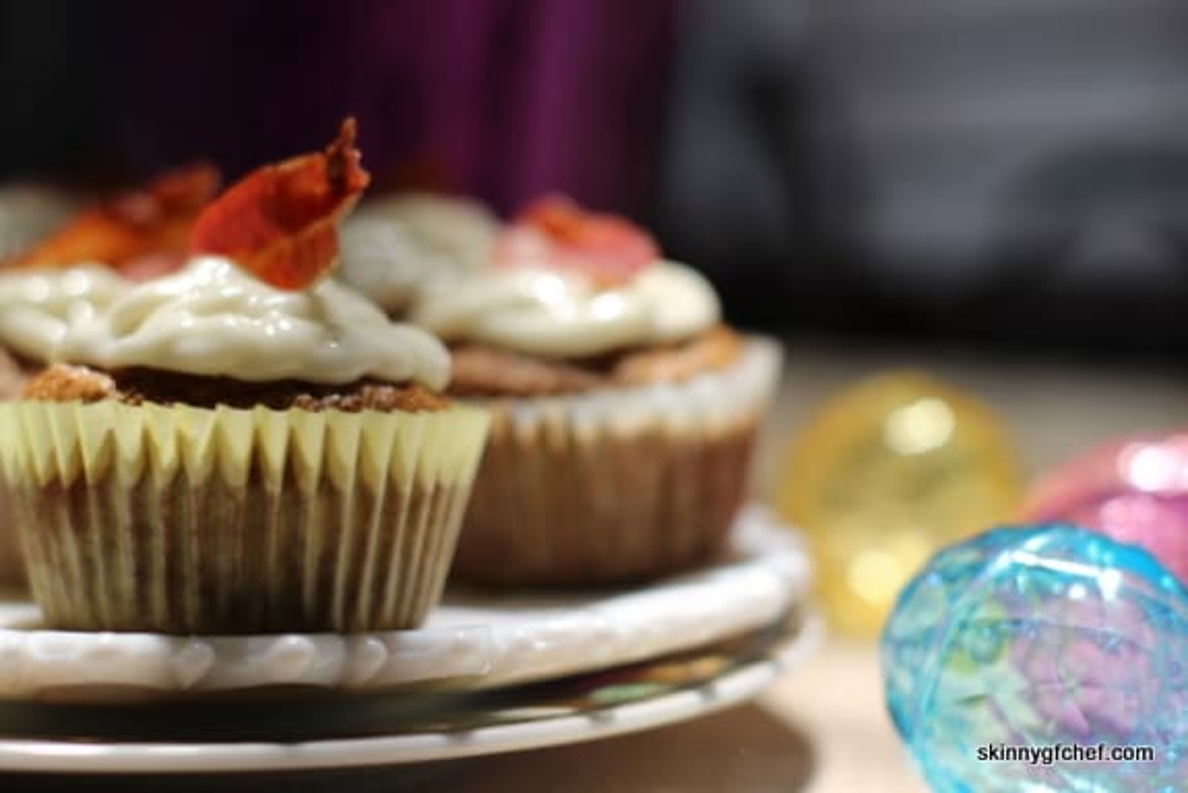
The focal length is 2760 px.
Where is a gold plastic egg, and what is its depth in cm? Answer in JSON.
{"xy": [893, 488], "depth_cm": 47.0}
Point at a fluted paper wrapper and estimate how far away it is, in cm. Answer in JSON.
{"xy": [614, 480], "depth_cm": 42.5}
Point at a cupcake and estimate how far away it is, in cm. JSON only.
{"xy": [598, 405], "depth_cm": 42.1}
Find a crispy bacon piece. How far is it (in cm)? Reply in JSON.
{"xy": [133, 226], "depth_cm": 43.2}
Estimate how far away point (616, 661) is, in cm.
36.0
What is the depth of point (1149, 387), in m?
0.632
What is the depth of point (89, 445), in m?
0.346
